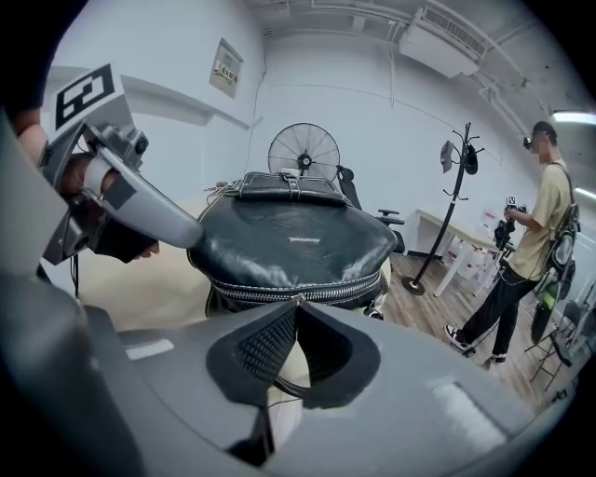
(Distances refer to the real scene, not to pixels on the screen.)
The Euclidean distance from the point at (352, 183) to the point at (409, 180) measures 85.7 cm.
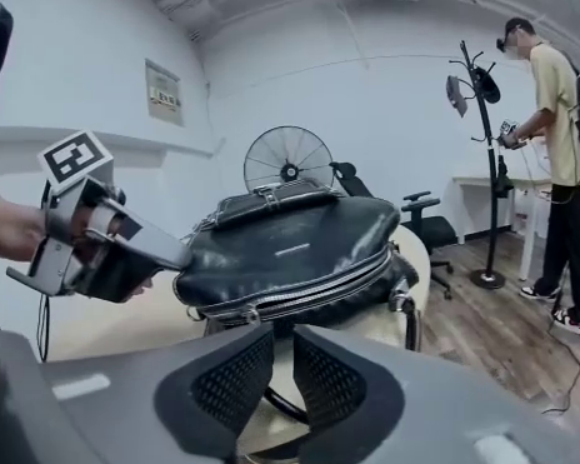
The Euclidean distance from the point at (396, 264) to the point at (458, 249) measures 219.8 cm.
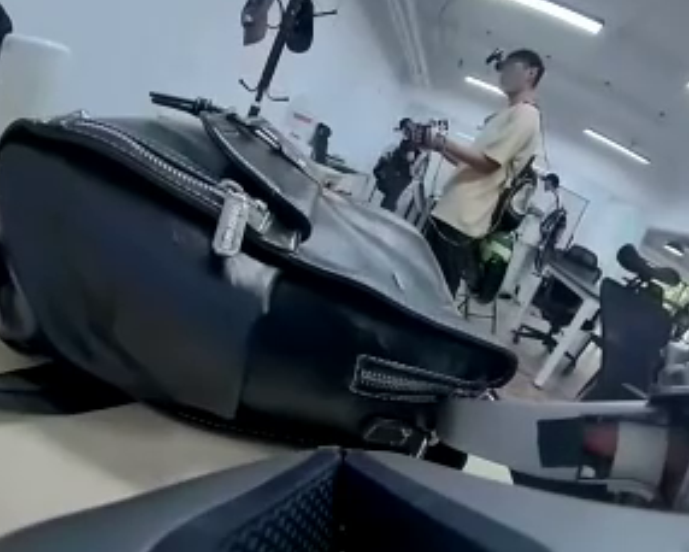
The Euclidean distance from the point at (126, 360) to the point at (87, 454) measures 4.9 cm.
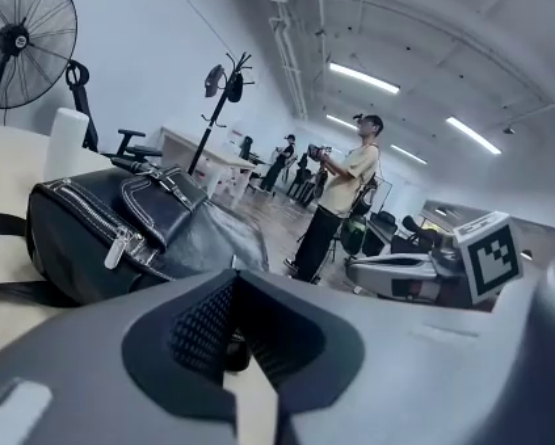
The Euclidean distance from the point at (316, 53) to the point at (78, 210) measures 424.2 cm.
